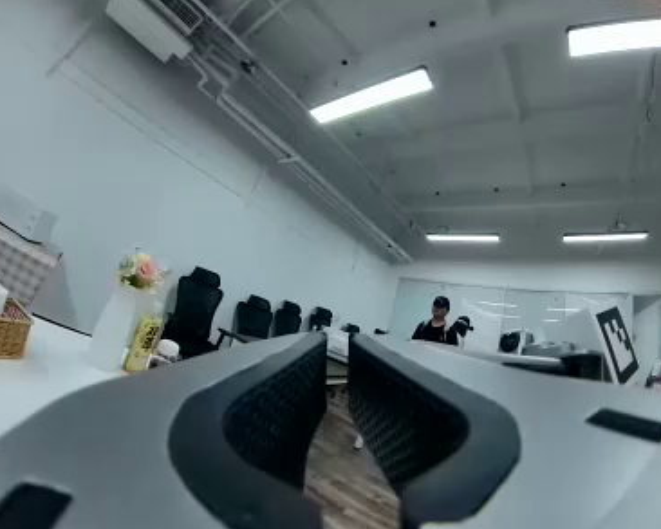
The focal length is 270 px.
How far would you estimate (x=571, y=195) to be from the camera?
3326 millimetres

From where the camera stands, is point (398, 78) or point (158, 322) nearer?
point (158, 322)

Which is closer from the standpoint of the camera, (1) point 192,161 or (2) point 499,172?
(1) point 192,161

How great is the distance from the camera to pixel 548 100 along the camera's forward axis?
2169 mm

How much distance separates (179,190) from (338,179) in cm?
239.1

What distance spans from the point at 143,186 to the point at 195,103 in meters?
1.141

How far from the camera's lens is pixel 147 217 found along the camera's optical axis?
2468 mm

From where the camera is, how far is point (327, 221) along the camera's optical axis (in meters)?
4.433

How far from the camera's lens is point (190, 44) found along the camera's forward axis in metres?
1.822

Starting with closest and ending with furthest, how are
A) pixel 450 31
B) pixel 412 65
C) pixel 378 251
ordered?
pixel 450 31
pixel 412 65
pixel 378 251

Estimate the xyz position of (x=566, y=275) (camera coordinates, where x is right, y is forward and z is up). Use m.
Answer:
(4.102, 3.947, -0.376)

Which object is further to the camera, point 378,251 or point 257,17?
point 378,251

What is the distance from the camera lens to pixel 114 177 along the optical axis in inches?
85.10

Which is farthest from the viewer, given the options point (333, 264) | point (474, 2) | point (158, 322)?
point (333, 264)

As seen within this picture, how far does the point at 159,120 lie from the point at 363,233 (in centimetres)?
391.0

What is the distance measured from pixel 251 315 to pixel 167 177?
1.877 m

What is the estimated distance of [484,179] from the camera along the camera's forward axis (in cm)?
388.7

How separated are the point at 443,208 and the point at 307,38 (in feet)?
11.861

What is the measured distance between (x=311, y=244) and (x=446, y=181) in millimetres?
2521

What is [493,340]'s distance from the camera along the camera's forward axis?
14.430ft

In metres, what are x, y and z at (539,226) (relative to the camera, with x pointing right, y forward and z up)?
(3.971, 4.405, 0.566)

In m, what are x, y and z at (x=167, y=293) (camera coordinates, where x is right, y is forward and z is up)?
(-1.720, 2.705, -0.358)

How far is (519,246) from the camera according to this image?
4.566m
